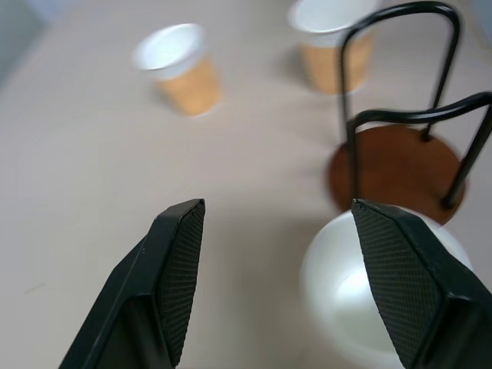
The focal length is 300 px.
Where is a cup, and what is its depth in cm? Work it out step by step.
Location: (178, 76)
Opposite edges: (164, 28), (189, 115)
Apparent size = √((189 - 164)² + (115 - 28)²) = 91 px
Actual size ≈ 10.1 cm
Distance = focal length · actual size / apparent size = 300 · 10.1 / 91 = 33.3 cm
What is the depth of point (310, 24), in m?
0.28
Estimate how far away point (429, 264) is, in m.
0.06
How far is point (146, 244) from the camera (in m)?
0.07
